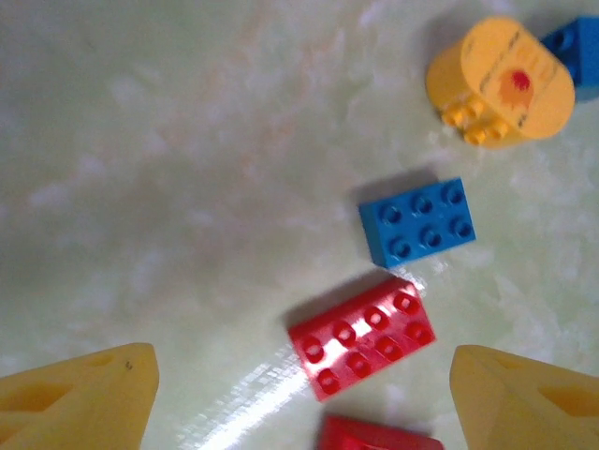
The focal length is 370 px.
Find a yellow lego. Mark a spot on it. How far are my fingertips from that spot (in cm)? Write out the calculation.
Where the fingertips would meet: pixel (303, 339), depth ~ 9.5 cm
Yellow lego: pixel (498, 86), depth ~ 16.4 cm
Forward = object depth - fingertip depth = 16.4 - 9.5 = 6.9 cm
Right of the fingertips ~ 8.8 cm
Down from the fingertips ~ -9.2 cm
Total distance = sqrt(forward**2 + right**2 + down**2) = sqrt(6.9**2 + 8.8**2 + (-9.2)**2) = 14.5 cm
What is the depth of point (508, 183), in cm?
20.1
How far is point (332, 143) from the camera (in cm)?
18.4
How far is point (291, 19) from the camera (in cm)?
17.9
